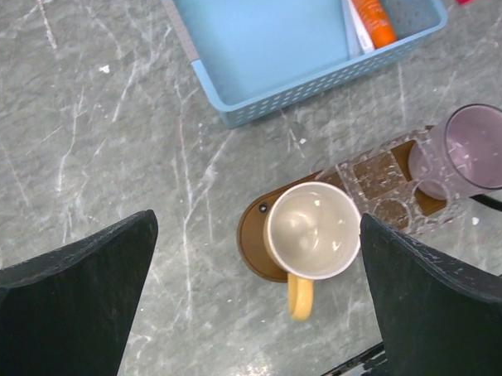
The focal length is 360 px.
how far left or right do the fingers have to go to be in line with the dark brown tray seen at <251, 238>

1.7 cm left

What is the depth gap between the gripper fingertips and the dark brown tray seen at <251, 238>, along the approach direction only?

11.6 cm

